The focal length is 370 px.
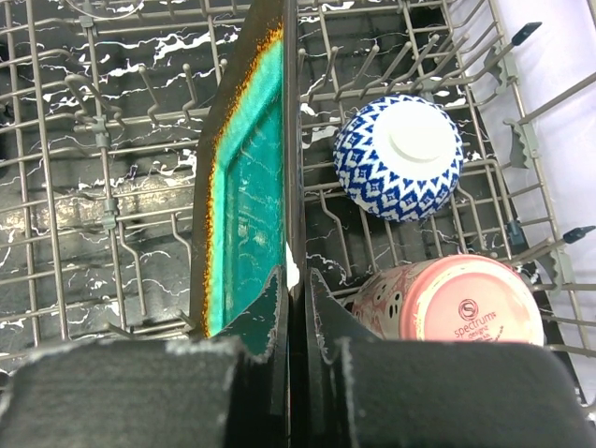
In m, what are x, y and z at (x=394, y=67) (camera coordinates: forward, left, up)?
(0.375, -0.099, 0.160)

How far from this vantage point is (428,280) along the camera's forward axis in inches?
8.01

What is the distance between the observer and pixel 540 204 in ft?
1.061

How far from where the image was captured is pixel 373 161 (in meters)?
0.291

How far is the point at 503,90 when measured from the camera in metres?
0.331

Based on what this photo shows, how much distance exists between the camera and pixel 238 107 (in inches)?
8.86

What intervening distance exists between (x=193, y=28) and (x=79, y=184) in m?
0.199

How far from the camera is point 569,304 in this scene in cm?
34.9

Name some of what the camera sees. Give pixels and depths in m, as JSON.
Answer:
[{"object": "teal square plate", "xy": [243, 206], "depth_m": 0.228}]

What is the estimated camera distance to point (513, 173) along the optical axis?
1.161ft

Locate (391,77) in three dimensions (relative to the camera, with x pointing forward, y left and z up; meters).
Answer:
(0.405, -0.104, 0.162)

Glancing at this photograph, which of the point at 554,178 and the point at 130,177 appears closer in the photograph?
the point at 554,178

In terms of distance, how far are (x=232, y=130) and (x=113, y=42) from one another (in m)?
0.235

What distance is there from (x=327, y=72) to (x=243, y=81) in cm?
19.4

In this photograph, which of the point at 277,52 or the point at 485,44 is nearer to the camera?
the point at 277,52

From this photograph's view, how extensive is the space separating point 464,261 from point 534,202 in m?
0.176

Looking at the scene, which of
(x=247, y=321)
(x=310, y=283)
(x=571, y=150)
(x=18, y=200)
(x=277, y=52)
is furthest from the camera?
(x=18, y=200)

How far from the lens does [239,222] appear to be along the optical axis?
0.767 feet
